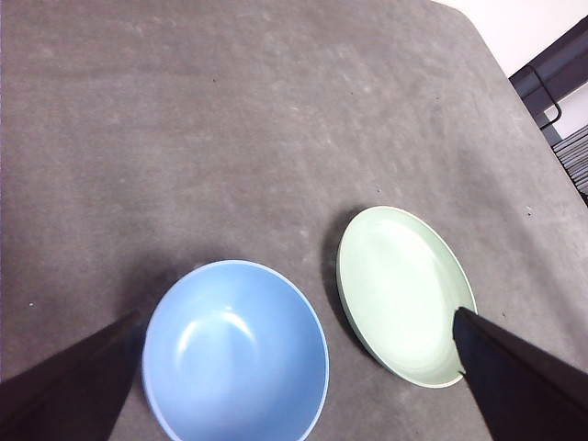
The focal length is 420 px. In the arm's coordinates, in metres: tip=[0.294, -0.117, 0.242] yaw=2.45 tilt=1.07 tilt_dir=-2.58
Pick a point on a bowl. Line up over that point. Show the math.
Bowl: at (234, 352)
Where the gripper would land: (160, 424)
Offset right in the picture ≈ 0.057 m
Offset up in the picture ≈ 0.064 m
Picture right, in the arm's axes = (cos(yaw), sin(yaw)) = (cos(2.45), sin(2.45)) = (-0.770, 0.638)
Picture up, in the arm's axes = (-sin(yaw), cos(yaw)) = (-0.638, -0.770)
Move = offset right × picture right + offset up × picture up = 0.057 × (-0.770, 0.638) + 0.064 × (-0.638, -0.770) = (-0.085, -0.013) m
Goal = tip + move = (0.294, -0.117) + (-0.085, -0.013) = (0.209, -0.130) m
Distance to move = √((-0.085)² + (-0.013)²) = 0.086 m
Lined up before the move (within 0.02 m)? 0.086 ≥ 0.02, so no
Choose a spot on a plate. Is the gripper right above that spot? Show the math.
Plate: at (406, 292)
Where the gripper would land: (160, 424)
Offset right in the picture ≈ 0.255 m
Offset up in the picture ≈ 0.163 m
Picture right, in the arm's axes = (cos(yaw), sin(yaw)) = (cos(2.45), sin(2.45)) = (-0.770, 0.638)
Picture up, in the arm's axes = (-sin(yaw), cos(yaw)) = (-0.638, -0.770)
Move = offset right × picture right + offset up × picture up = 0.255 × (-0.770, 0.638) + 0.163 × (-0.638, -0.770) = (-0.300, 0.037) m
Goal = tip + move = (0.294, -0.117) + (-0.300, 0.037) = (-0.006, -0.080) m
Distance to move = √((-0.300)² + 0.037²) = 0.302 m
Lined up (within 0.02 m)? 0.302 ≥ 0.02, so no
